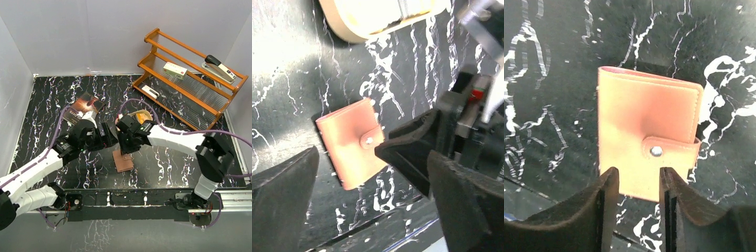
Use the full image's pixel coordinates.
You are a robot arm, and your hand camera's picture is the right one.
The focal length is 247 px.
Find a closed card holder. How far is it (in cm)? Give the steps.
Pixel: (646, 141)
Opposite edges: (598, 132), (696, 137)
Size in pixels = √((696 - 598)² + (137 - 132)²) = 98 px
Real size ≈ 7.7 cm
Depth = focal length · real size / size in pixels = 247 · 7.7 / 98 = 19.4 cm
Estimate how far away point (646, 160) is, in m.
0.192
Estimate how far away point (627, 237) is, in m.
0.277
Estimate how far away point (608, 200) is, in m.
0.101
